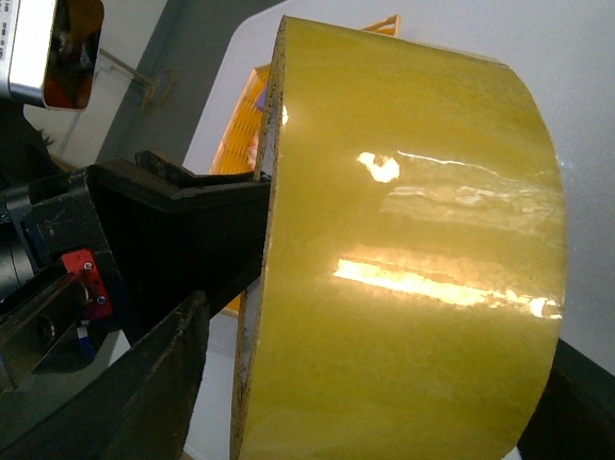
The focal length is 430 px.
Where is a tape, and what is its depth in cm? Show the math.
Position in the image: (415, 248)
Endpoints: (266, 239), (565, 277)
Apparent size = √((565 - 266)² + (277 - 239)²) = 301 px
Physical size ≈ 4.9 cm
Distance = focal length · physical size / apparent size = 430 · 4.9 / 301 = 7.0 cm
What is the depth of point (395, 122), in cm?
7.1
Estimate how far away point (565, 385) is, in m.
0.069
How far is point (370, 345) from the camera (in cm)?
6.6
